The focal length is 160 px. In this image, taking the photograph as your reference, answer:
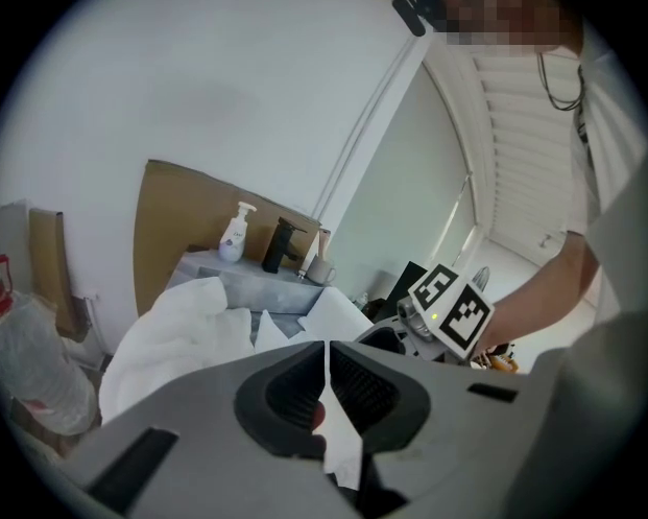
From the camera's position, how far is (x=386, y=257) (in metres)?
1.344

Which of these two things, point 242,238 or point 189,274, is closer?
point 189,274

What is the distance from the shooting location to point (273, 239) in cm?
46.6

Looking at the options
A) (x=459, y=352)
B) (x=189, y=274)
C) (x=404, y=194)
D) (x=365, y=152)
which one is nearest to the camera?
(x=459, y=352)

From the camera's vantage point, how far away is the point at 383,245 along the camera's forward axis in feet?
4.108

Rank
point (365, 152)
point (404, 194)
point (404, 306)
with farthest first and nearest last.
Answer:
point (404, 194), point (365, 152), point (404, 306)

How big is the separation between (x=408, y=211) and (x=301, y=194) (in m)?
1.066

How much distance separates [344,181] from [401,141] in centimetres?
73.1

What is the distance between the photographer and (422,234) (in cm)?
150.9

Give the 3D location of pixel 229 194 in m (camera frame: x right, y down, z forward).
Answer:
(-0.287, -0.197, 0.417)

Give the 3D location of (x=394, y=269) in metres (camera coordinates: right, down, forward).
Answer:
(0.718, 0.104, 1.509)

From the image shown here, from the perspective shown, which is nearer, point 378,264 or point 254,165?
point 254,165

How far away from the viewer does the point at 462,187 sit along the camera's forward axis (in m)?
1.639

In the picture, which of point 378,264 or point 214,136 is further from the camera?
point 378,264

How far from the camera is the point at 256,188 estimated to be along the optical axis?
469mm

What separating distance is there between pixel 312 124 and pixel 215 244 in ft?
1.730

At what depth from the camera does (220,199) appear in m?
0.409

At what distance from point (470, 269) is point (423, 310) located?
423.9 centimetres

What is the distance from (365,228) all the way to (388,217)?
0.783 ft

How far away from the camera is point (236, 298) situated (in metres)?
0.414

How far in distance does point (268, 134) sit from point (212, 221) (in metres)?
0.329

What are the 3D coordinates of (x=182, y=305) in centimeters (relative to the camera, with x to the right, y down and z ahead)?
(-21.6, 6.9, 18.6)

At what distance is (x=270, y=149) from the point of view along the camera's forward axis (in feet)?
1.441
